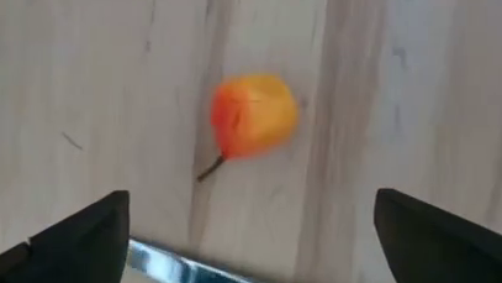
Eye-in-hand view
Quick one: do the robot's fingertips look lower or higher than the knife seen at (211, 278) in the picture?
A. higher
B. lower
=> A
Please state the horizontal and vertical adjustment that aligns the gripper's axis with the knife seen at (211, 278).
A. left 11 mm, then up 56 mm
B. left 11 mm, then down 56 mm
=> B
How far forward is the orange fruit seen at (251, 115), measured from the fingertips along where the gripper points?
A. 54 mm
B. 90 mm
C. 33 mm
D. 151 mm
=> C
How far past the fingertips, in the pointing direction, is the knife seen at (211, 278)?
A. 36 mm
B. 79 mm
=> A
